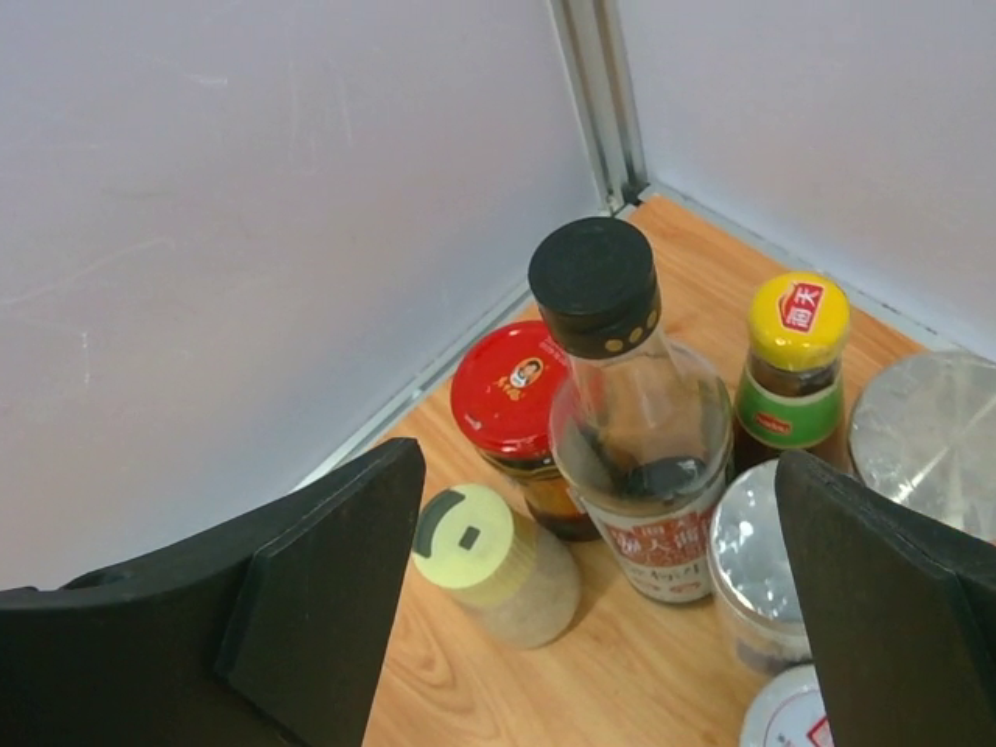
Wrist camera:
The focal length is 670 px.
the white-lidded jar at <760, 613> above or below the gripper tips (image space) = below
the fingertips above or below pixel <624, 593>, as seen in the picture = above
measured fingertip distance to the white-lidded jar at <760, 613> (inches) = 3.8
